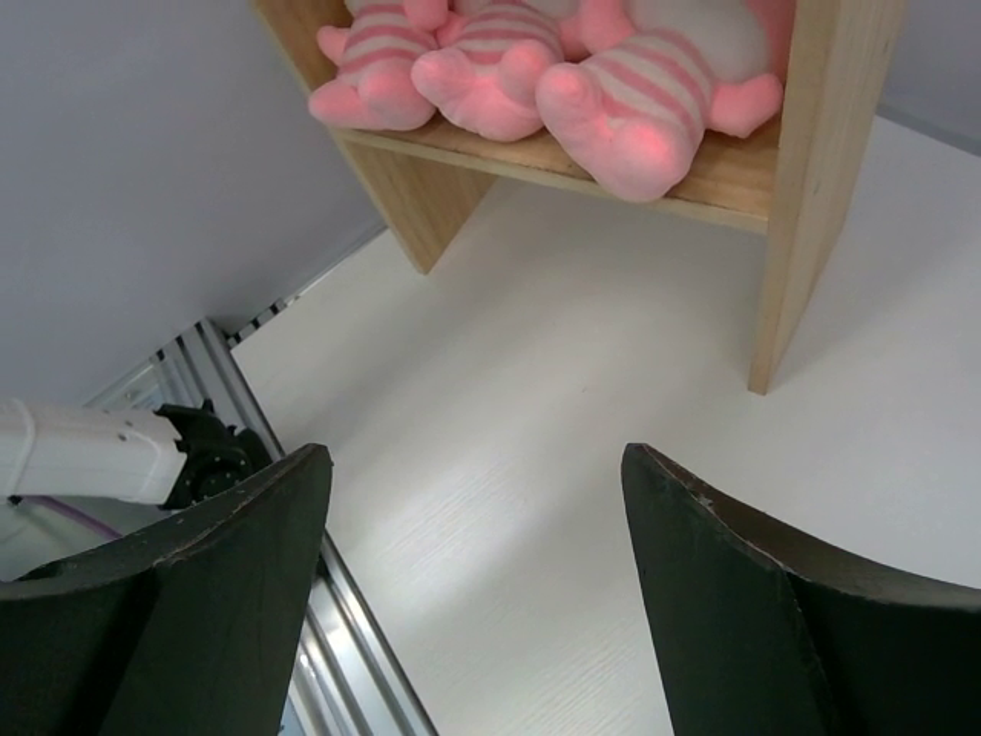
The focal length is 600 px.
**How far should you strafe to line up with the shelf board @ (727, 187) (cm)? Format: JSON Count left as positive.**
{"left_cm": -14.7}

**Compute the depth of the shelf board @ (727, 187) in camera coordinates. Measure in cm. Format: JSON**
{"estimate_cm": 36.0}

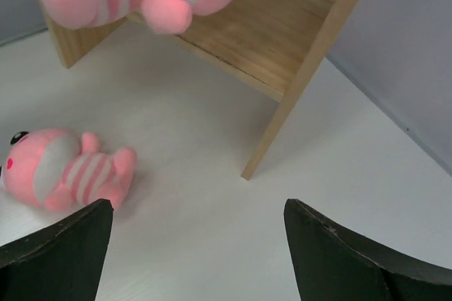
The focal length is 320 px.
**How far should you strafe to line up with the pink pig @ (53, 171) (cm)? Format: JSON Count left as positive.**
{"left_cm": 19.7}

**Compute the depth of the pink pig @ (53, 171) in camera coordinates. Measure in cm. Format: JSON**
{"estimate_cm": 42.3}

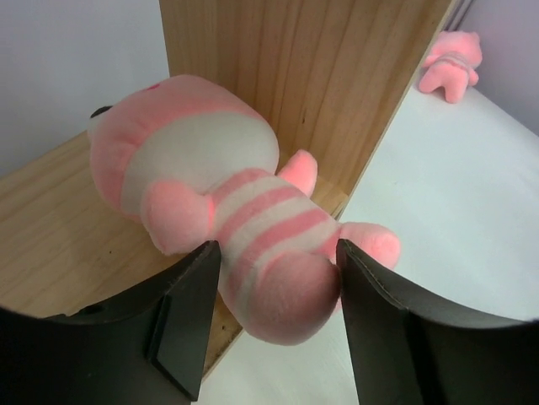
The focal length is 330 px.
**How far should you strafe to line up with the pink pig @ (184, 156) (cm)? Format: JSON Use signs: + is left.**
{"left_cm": 4.5}

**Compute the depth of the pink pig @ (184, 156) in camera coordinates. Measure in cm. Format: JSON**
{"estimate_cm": 16.1}

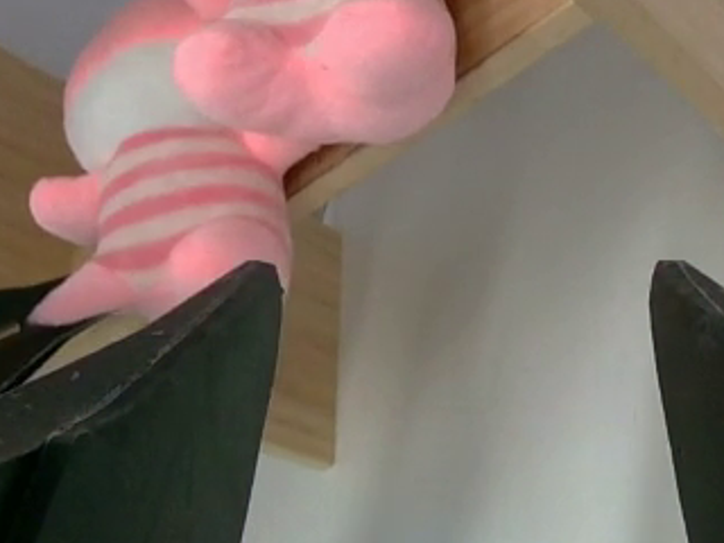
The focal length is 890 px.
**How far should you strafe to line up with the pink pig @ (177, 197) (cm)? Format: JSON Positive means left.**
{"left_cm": 11.3}

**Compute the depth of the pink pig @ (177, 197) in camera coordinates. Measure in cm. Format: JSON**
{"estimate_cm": 33.6}

